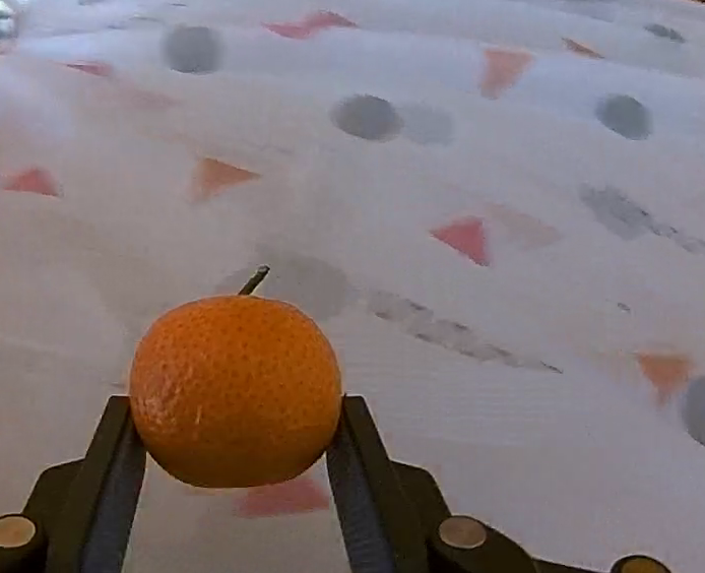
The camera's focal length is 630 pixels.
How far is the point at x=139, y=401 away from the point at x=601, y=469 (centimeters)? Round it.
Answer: roughly 15 cm
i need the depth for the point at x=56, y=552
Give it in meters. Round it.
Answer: roughly 0.07 m
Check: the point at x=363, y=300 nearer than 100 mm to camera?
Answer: nope
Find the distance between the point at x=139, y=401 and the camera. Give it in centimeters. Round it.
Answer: roughly 11 cm
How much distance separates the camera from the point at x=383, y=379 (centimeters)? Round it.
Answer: roughly 20 cm
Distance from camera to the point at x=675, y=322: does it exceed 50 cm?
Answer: nope
